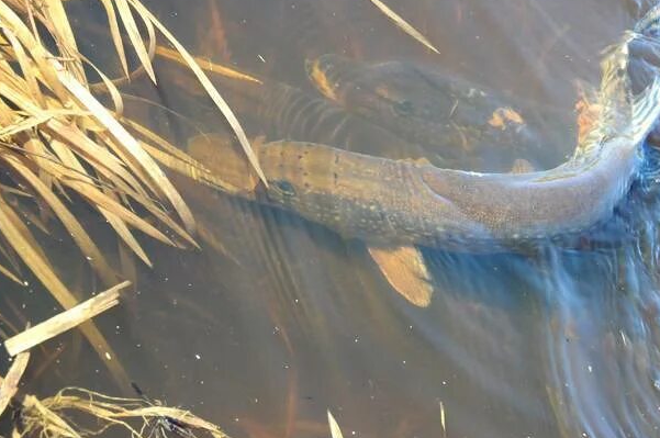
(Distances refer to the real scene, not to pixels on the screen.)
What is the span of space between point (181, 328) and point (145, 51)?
5.20 ft

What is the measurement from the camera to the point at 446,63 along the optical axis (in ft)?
18.0

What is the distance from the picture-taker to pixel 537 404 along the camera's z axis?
14.1 feet

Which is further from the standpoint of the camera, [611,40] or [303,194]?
[611,40]

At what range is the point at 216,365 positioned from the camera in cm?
384

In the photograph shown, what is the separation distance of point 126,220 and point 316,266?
1.12 meters

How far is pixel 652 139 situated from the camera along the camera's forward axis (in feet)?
17.4

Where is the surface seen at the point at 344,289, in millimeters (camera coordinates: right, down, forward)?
(82, 404, 4354)

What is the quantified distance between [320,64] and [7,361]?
2.72 metres

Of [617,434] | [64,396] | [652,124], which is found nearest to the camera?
[64,396]

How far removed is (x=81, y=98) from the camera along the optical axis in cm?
369

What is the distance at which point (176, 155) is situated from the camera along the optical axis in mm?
4269

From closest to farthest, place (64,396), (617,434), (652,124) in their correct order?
1. (64,396)
2. (617,434)
3. (652,124)

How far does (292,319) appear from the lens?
4.09 metres

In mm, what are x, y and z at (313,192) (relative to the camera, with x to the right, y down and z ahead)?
(-101, -162, 4632)

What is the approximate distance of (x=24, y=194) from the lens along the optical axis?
368 cm

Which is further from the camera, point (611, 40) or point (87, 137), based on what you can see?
point (611, 40)

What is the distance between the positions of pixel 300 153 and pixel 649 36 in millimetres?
3119

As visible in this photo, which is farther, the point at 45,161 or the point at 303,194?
the point at 303,194

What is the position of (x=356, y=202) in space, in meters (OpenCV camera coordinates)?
(0.16, -0.10, 4.68)

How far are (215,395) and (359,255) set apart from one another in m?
1.32

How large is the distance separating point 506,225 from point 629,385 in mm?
1181

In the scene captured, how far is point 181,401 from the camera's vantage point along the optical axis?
145 inches
